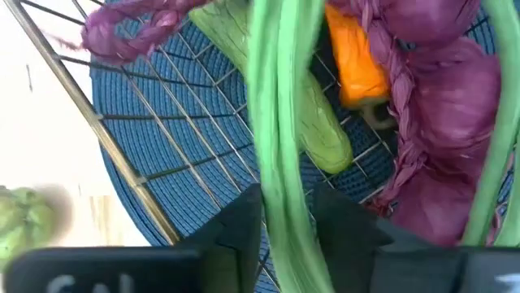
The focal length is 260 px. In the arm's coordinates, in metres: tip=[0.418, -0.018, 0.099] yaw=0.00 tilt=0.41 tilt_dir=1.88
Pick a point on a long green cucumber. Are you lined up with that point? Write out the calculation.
Long green cucumber: pixel (219, 17)
Going straight down, the gripper lands at: (286, 195)
Gap right in the picture ≈ -0.047 m
Gap up in the picture ≈ 0.112 m
Picture right, in the arm's axes = (cos(yaw), sin(yaw)) = (cos(0.00), sin(0.00)) = (1.000, 0.000)
Picture up, in the arm's axes = (-sin(yaw), cos(yaw)) = (0.000, 1.000)
Move = gap right × picture right + gap up × picture up = -0.047 × (1.000, 0.000) + 0.112 × (0.000, 1.000) = (-0.047, 0.112) m
Target = tip + move = (0.418, -0.018) + (-0.047, 0.112) = (0.371, 0.094) m
Distance to move = √((-0.047)² + 0.112²) = 0.121 m
Lined up (within 0.02 m)? 0.121 ≥ 0.02, so no
